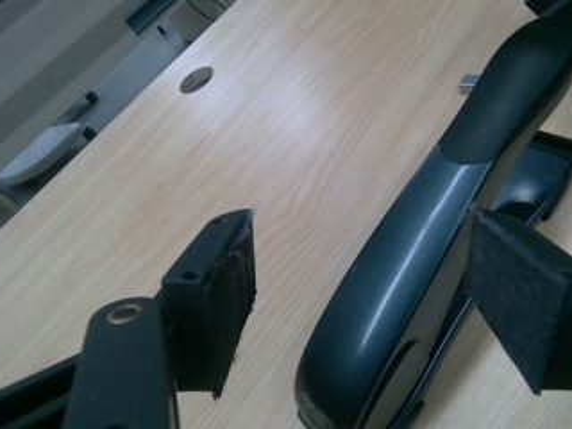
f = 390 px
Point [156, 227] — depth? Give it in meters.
Point [156, 227] sits about 0.377 m away.
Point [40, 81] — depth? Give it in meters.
Point [40, 81] sits about 1.311 m away.
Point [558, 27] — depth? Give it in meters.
Point [558, 27] sits about 0.166 m away.
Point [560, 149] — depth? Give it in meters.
Point [560, 149] sits about 0.229 m away.
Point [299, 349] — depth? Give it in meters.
Point [299, 349] sits about 0.251 m away.
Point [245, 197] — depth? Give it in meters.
Point [245, 197] sits about 0.349 m away.
